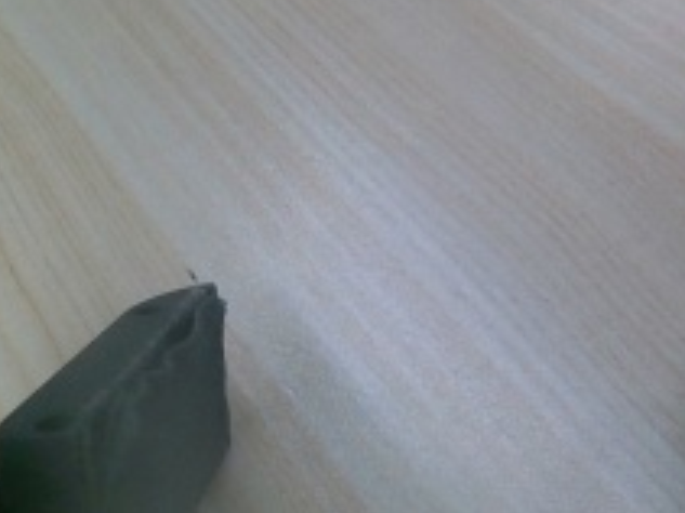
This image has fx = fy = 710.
Give the depth of the surface at (108, 508) relative to the camera. I need it in millimeters. A rough figure will do.
Answer:
65
Give the depth of the surface at (358, 251) relative to the camera. I need it in millimeters. A rough figure will do.
Answer:
119
Give the depth of the surface at (365, 209) relative to the camera. I need it in millimeters. A rough figure will do.
Answer:
123
Give the depth of the surface at (491, 43) relative to the camera. I need it in millimeters. A rough figure will do.
Answer:
141
Give the depth of the surface at (124, 251) relative to the camera. I need it in millimeters. A rough figure will do.
Answer:
124
Give the depth of the surface at (251, 303) relative to the camera. I need it in millimeters. A rough figure will do.
Answer:
116
